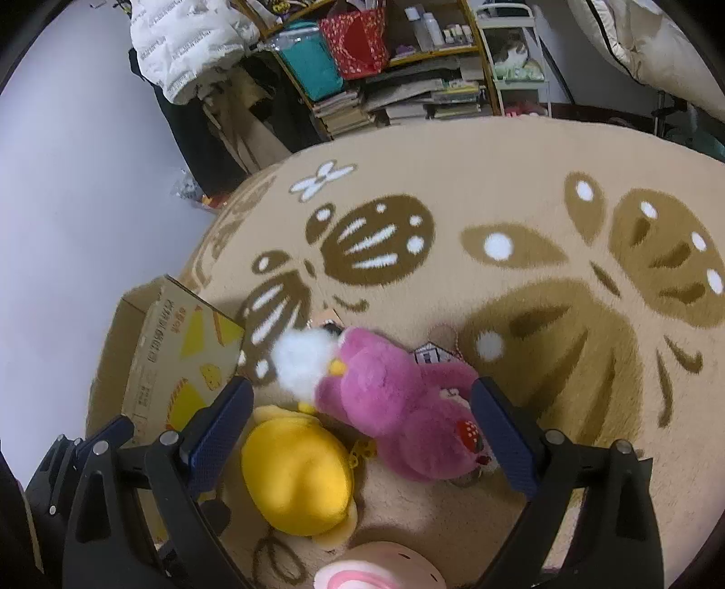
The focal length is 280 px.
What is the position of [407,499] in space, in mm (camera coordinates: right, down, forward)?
(30, 134, 152)

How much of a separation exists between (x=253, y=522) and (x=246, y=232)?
0.381m

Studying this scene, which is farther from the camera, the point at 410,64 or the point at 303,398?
the point at 410,64

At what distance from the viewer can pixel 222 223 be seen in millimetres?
506

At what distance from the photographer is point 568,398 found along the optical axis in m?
0.137

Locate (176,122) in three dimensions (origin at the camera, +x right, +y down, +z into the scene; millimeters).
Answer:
(-715, -687, 731)

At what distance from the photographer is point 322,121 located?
937 mm

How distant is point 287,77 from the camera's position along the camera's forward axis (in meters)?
0.861

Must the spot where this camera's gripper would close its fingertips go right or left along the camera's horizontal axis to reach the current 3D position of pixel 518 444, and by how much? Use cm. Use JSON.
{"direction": "right", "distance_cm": 4.7}

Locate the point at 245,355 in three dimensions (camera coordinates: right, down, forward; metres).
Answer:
(-0.121, 0.057, 0.269)

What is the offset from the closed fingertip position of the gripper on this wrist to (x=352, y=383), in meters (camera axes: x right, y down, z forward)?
(-0.007, 0.011, 0.028)

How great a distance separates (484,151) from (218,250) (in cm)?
43.6

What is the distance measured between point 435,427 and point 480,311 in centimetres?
10.0

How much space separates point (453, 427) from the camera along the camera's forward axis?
0.402ft

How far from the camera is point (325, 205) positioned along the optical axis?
0.331m

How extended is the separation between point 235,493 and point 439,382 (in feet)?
0.714

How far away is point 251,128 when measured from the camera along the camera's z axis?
0.892m

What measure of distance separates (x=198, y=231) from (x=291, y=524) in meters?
1.344

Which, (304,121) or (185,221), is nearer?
(304,121)

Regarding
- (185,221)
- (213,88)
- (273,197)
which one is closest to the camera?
(273,197)

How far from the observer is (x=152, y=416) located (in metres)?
0.162

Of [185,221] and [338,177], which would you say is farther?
[185,221]

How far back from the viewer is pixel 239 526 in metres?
0.177

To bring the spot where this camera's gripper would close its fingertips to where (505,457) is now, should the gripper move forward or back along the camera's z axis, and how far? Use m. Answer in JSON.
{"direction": "back", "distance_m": 0.056}

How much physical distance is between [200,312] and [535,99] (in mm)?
1301

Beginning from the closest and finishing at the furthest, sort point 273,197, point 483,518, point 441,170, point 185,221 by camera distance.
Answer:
point 483,518 < point 441,170 < point 273,197 < point 185,221

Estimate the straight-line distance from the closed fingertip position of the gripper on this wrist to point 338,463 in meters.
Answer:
0.073
